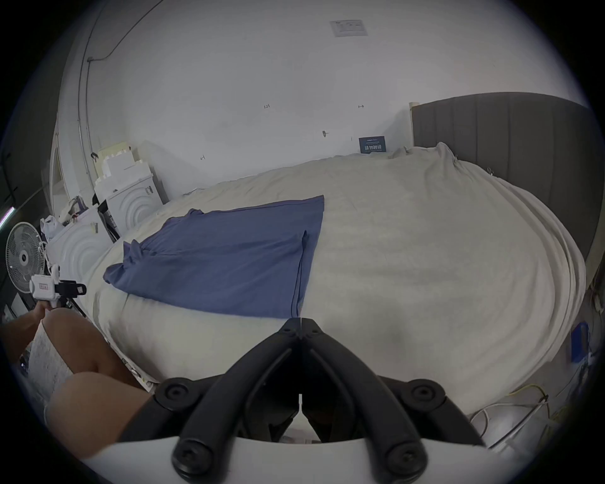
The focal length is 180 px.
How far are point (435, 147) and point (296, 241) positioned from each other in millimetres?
804

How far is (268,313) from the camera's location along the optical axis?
19.7 centimetres

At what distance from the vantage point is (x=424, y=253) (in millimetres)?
213

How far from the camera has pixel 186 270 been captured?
296 millimetres

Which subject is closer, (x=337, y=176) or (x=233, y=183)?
(x=337, y=176)

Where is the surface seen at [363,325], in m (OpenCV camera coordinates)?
(0.061, 0.084, 0.161)

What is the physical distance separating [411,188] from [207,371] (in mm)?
527

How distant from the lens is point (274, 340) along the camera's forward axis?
0.082m

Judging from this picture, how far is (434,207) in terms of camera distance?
293 mm

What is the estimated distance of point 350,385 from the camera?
50 mm

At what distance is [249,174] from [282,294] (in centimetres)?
124.9

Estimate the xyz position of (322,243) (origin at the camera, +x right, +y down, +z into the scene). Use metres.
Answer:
(0.033, 0.002, 0.292)

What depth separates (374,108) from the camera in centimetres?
87.9

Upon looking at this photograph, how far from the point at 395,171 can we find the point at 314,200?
31.0cm

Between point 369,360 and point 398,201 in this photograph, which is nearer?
point 369,360

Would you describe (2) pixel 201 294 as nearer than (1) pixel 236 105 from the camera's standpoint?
Yes

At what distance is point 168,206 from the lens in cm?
102.5
